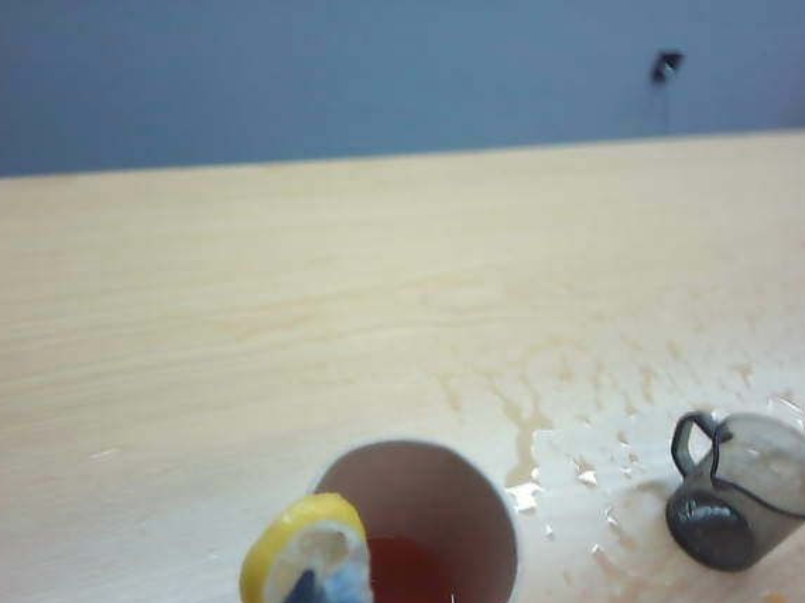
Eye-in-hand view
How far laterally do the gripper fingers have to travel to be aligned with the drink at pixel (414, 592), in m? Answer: Best guess: 0.021 m to the right.
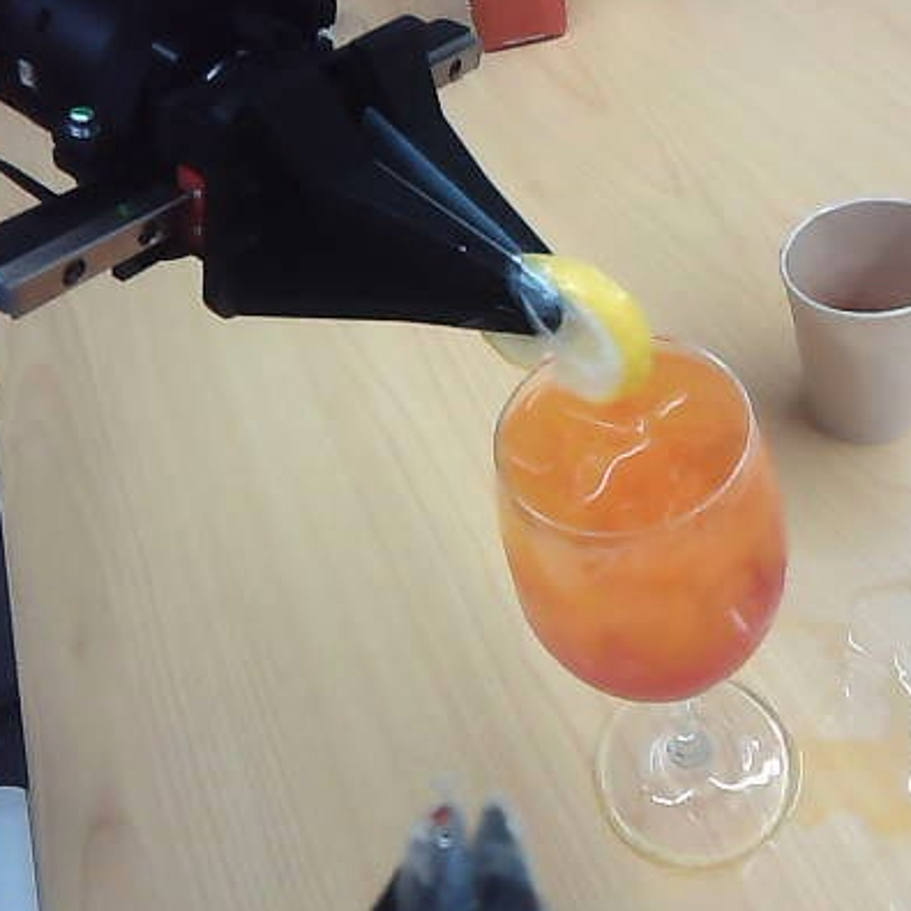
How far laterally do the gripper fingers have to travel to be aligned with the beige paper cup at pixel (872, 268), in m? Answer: Best guess: 0.137 m to the right.
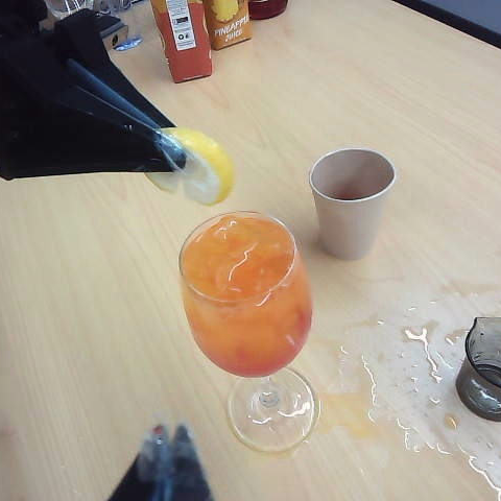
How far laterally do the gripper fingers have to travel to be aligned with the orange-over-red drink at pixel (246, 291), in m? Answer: Best guess: 0.021 m to the right.
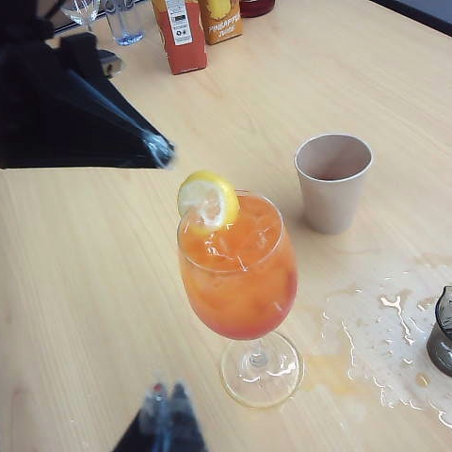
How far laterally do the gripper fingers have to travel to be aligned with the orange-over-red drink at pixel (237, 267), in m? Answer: Best guess: 0.021 m to the right.
